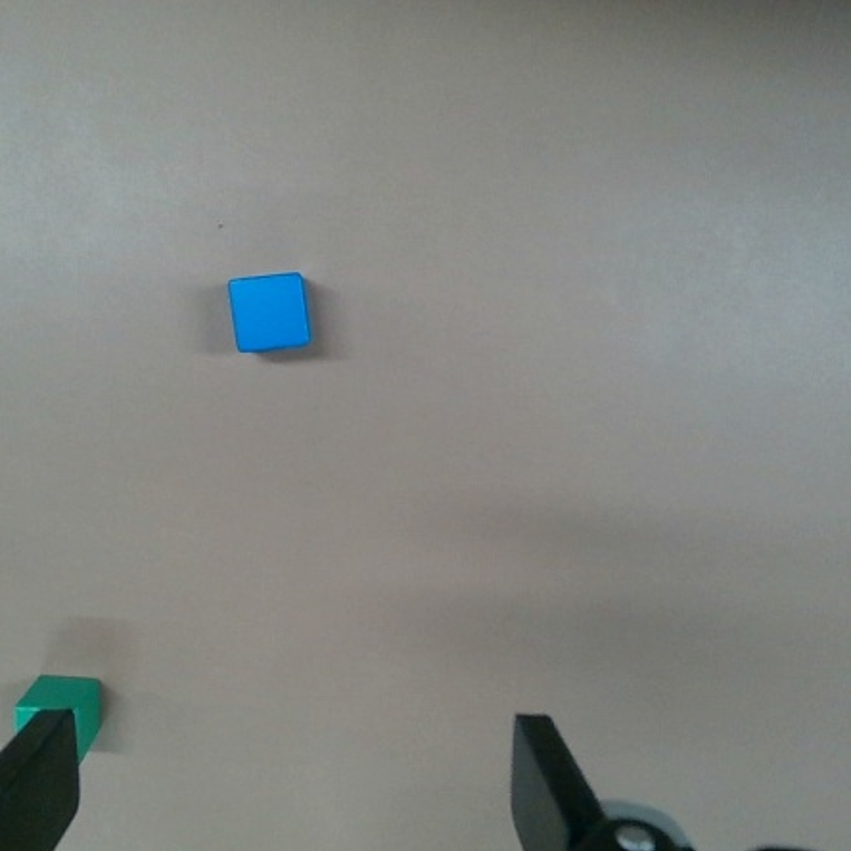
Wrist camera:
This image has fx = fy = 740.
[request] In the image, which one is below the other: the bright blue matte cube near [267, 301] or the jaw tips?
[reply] the jaw tips
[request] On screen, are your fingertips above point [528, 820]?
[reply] yes
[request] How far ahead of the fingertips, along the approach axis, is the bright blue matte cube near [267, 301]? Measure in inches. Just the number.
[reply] 14.0
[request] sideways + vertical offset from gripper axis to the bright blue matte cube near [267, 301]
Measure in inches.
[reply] left: 1.7, up: 5.1
